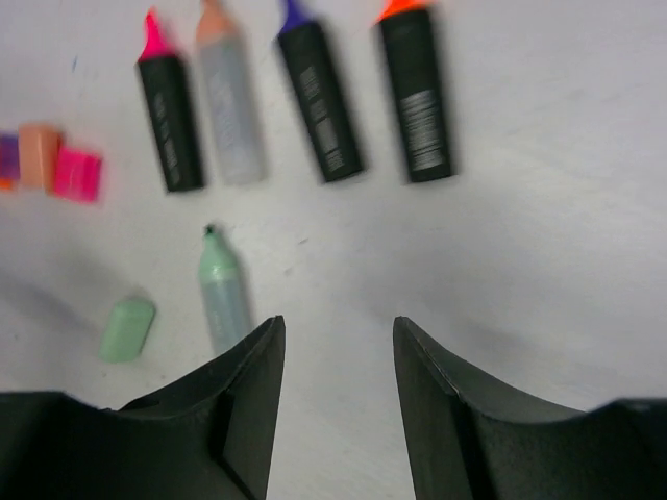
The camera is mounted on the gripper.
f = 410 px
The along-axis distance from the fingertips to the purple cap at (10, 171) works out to 12.9 cm.
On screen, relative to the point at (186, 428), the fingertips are higher.
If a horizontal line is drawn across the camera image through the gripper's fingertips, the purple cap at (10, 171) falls above it.
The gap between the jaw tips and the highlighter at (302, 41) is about 12.5 cm.
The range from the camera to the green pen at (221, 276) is 22.3 cm.
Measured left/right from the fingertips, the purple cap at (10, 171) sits 21.5 cm left.
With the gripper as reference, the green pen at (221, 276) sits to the left.
